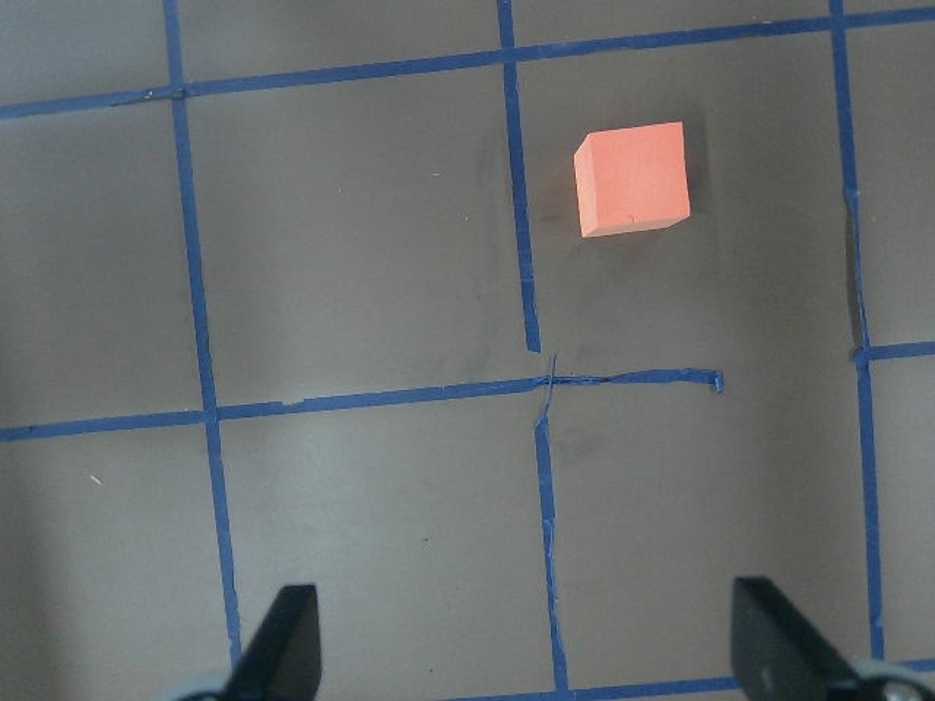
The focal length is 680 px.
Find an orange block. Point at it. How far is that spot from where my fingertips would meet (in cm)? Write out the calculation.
Where the fingertips would meet: pixel (521, 596), depth ≈ 16.0 cm
Orange block: pixel (628, 168), depth ≈ 43.5 cm
Ahead = object depth - fingertip depth = 43.5 - 16.0 = 27.5 cm
Right of the fingertips ≈ 9.0 cm
Down from the fingertips ≈ -17.6 cm
Straight-line distance = √(ahead² + right² + down²) = √(27.5² + 9.0² + (-17.6)²) = 33.9 cm
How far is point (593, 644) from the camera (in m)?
0.508
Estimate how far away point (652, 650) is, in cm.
50.7
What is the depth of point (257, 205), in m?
0.498
